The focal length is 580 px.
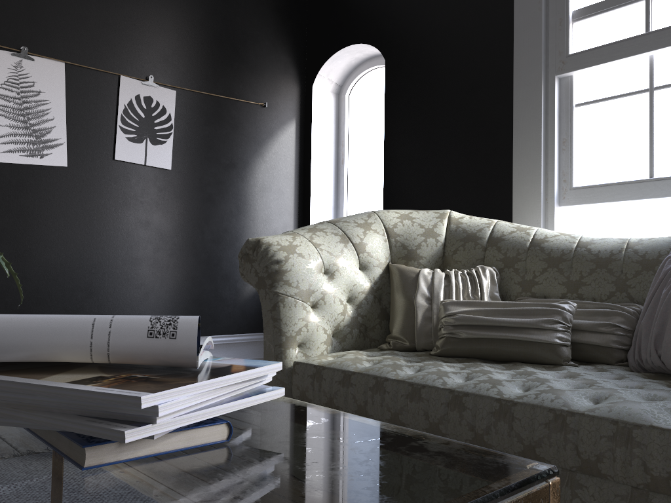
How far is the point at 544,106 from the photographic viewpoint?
325 centimetres

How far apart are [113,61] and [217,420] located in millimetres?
3787

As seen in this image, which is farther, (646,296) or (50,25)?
(50,25)

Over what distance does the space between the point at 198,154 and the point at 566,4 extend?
8.50 feet

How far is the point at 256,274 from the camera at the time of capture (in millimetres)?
2552

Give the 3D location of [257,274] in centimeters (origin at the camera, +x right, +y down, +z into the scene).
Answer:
(-34, 5, 255)

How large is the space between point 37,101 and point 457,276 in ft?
8.96

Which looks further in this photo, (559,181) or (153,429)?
(559,181)

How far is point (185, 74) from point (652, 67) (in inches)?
118

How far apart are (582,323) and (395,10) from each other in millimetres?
2939

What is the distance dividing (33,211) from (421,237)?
2.34 m

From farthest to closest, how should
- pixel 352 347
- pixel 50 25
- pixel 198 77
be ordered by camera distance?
pixel 198 77, pixel 50 25, pixel 352 347

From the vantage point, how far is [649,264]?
230cm

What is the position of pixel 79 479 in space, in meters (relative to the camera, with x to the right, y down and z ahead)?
(-0.23, 0.19, 0.52)

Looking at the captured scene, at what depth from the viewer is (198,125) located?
428cm

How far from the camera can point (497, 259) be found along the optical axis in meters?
2.74

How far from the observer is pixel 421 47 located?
13.3 ft

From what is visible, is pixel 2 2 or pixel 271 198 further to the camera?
pixel 271 198

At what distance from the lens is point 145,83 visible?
397cm

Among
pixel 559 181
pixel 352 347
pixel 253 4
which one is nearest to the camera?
pixel 352 347

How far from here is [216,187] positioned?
172 inches

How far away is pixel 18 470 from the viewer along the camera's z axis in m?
0.54

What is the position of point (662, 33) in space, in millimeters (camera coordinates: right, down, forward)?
(1582, -1113, 2808)
